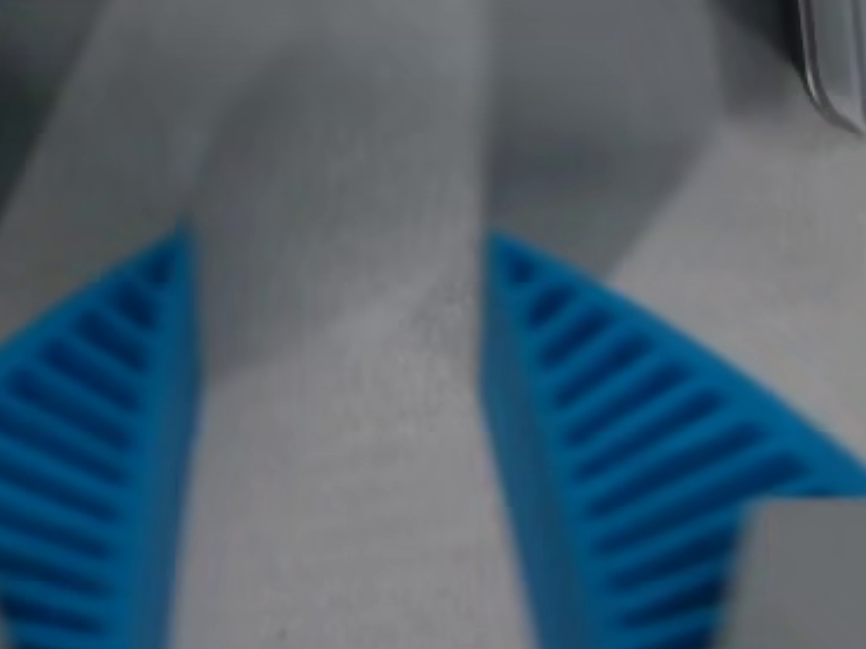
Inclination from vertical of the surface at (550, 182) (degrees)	90
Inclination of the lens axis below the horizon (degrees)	63
